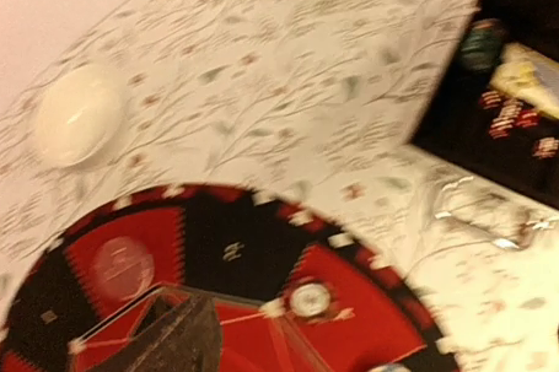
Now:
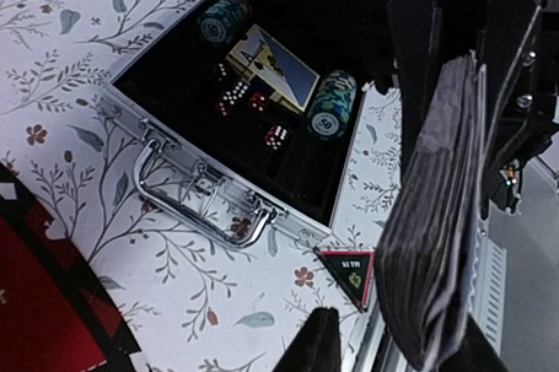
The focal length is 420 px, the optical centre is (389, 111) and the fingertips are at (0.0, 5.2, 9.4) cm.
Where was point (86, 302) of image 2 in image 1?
[405, 308]
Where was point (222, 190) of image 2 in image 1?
[504, 206]
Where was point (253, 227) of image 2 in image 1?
[529, 231]
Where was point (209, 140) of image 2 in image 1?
[489, 168]
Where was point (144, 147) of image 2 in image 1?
[440, 185]
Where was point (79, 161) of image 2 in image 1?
[391, 204]
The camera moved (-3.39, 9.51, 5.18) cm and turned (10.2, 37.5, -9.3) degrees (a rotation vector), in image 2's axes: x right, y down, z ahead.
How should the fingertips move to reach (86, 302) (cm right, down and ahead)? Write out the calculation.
Same point in image 1: (405, 308)
Lens distortion: too large to triangulate
Depth ≈ 18.3 cm
Right of the camera ≈ -17.6 cm
Down from the camera ≈ 11.2 cm
From the fingertips = (right, down, depth) - fingertips = (-17.6, 11.2, 18.3) - (0.0, 5.2, 9.4) = (-17.6, 6.0, 8.9) cm
Between the fingers? no
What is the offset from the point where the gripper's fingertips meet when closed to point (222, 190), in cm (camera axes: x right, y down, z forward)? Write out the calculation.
Same point in image 1: (504, 206)
Lens distortion: large, but it has little effect on this depth
With the camera's turn undone = (504, 206) rotated by (-10.2, -37.5, 9.3) degrees = (189, 294)
Parallax in y = 294 - 190 = 104 px
Pixels from centre = 294 - 111 = 183 px
Depth = (focal length × move down - pixels from centre × move ahead) / parallax = (420 × 9.51 - 183 × 5.18) / 104 = (3994.2 - 947.94) / 104 = 3046.26 / 104 = 29.3 cm
Right of the camera ≈ -12.4 cm
Down from the camera ≈ 5.9 cm
From the fingertips = (right, down, depth) - fingertips = (-12.4, 5.9, 29.3) - (0.0, 5.2, 9.4) = (-12.4, 0.7, 19.9) cm
Between the fingers? no
